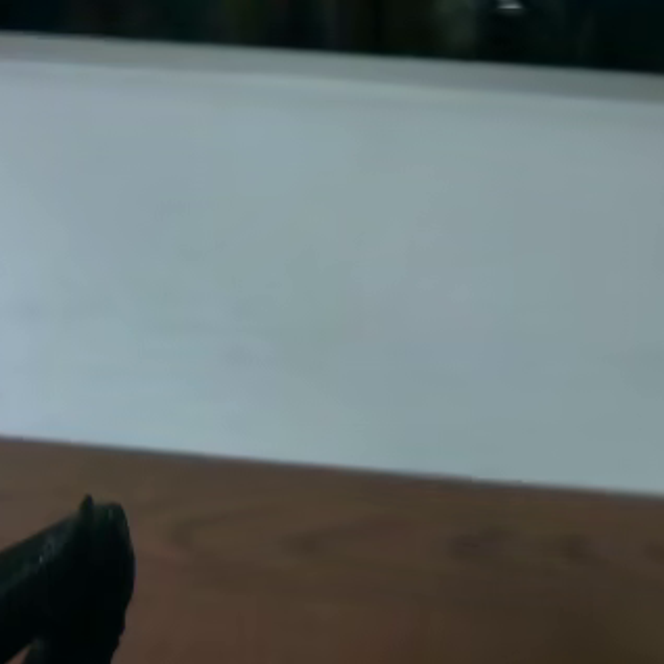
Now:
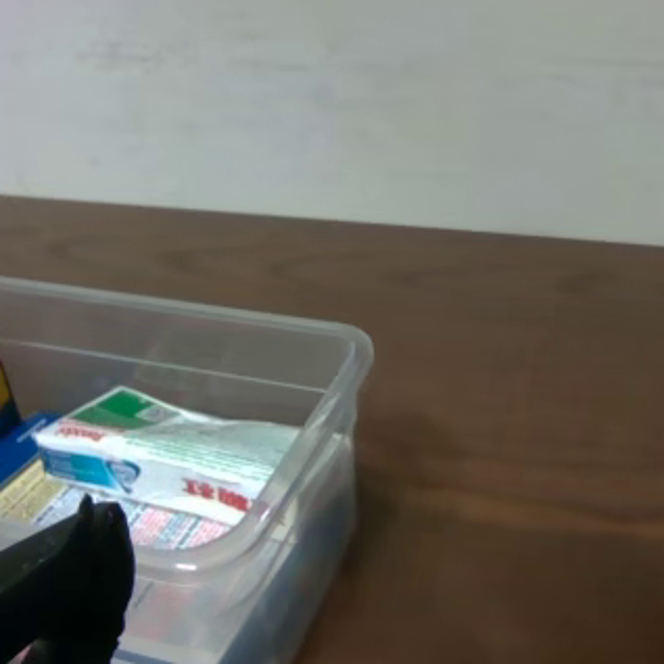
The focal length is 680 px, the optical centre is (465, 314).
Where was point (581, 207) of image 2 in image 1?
[478, 455]
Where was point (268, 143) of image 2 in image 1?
[179, 393]
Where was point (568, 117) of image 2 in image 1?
[465, 383]
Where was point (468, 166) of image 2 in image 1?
[373, 419]
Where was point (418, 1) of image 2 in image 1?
[326, 284]
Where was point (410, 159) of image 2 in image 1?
[318, 412]
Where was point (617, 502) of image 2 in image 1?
out of view
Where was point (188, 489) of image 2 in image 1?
out of view
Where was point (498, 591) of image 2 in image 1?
out of view
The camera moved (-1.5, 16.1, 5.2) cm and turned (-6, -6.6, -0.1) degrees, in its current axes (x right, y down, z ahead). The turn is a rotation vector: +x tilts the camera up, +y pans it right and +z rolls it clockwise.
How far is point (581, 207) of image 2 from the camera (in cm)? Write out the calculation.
Same point in image 1: (478, 455)
Lens distortion: small
Corrected for the turn = (478, 455) rotated by (6, 6.6, 0.1) degrees = (556, 383)
Disparity in y = 383 − 207 = 176 px
Pixels from centre = 383 − 314 = 69 px
Depth = (focal length × move down − pixels from centre × move ahead) ÷ disparity = (680 × 16.1 − 69 × 5.2) ÷ 176 = (10948 − 358.8) ÷ 176 = 10589.2 ÷ 176 = 60.2 cm
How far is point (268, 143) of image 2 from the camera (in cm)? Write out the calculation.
Same point in image 1: (179, 393)
Lens distortion: small
Corrected for the turn = (179, 393) rotated by (6, 6.6, 0.1) degrees = (269, 319)
Disparity in y = 319 − 143 = 176 px
Pixels from centre = 319 − 314 = 5 px
Depth = (focal length × move down − pixels from centre × move ahead) ÷ disparity = (680 × 16.1 − 5 × 5.2) ÷ 176 = (10948 − 26) ÷ 176 = 10922 ÷ 176 = 62.1 cm
